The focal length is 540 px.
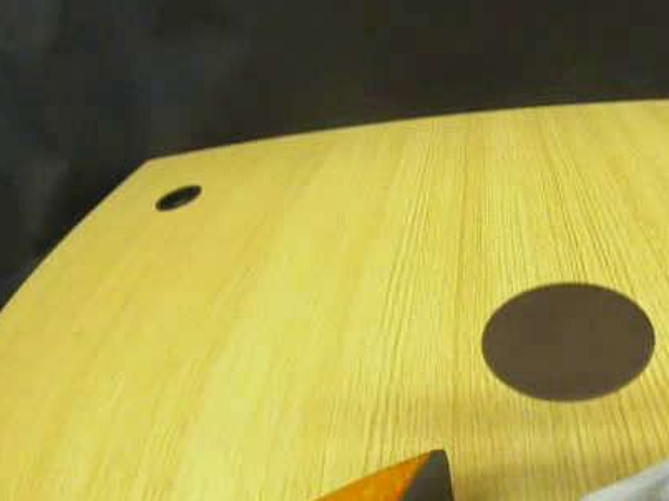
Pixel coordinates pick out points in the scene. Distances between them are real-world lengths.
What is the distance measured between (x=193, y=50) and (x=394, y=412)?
0.522 metres

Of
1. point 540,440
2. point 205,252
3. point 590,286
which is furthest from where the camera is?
point 205,252

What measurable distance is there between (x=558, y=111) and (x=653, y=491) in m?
0.464

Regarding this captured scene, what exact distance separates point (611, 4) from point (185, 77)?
49.2 cm

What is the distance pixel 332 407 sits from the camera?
0.253 meters

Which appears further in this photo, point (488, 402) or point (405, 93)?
point (405, 93)

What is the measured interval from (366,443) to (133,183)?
0.501 m

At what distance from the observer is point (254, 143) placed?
2.027 feet

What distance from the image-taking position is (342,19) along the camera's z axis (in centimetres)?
52.0

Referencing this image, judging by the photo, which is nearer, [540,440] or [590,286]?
[540,440]

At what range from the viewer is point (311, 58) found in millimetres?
557

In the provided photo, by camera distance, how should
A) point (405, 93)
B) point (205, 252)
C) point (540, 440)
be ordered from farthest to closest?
point (405, 93)
point (205, 252)
point (540, 440)

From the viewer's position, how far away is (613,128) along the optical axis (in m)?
0.444

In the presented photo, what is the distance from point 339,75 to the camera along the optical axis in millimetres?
562

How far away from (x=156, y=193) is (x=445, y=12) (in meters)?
0.369

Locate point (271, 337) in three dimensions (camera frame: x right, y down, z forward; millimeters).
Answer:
(-40, 56, 311)

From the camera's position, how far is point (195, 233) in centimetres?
45.4

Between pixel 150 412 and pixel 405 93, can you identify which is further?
pixel 405 93

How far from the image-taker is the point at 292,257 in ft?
1.244

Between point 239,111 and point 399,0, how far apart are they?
235mm

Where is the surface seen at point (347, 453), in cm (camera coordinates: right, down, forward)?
(-0.1, 10.2, 22.8)

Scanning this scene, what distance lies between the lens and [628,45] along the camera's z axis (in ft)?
1.503

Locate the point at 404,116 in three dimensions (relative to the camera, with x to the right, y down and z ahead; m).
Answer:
(0.071, -0.168, 0.578)
